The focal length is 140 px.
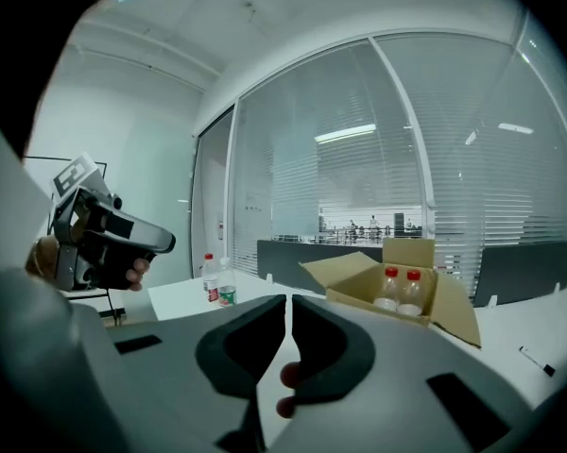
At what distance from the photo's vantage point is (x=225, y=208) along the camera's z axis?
43.92 inches

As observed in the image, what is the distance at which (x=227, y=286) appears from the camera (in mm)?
439

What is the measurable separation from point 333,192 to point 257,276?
0.71 meters

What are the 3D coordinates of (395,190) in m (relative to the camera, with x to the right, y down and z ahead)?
(0.479, -0.156, 0.503)

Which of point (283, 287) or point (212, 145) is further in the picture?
point (212, 145)

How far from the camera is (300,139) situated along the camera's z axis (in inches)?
29.95

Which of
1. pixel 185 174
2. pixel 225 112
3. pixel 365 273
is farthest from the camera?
pixel 185 174

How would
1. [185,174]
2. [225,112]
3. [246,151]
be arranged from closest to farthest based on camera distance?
1. [246,151]
2. [225,112]
3. [185,174]

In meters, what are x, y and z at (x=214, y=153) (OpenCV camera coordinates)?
(-1.199, -1.272, 2.188)

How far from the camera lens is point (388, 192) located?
0.52 meters

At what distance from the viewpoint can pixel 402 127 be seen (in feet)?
1.48

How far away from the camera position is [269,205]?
2.969 ft

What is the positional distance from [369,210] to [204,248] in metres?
2.22

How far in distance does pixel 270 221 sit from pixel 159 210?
4.547 feet

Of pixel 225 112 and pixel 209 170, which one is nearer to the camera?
pixel 225 112

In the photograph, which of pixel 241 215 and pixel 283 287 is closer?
pixel 283 287

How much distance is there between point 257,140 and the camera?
37.78 inches

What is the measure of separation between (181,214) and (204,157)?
1091 millimetres

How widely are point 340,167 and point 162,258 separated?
190.5 cm

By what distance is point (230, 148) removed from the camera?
111.5 centimetres

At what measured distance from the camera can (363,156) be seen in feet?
1.88

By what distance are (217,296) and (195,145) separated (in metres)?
2.07

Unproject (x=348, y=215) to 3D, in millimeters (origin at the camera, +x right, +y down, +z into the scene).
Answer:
(306, -51, 635)
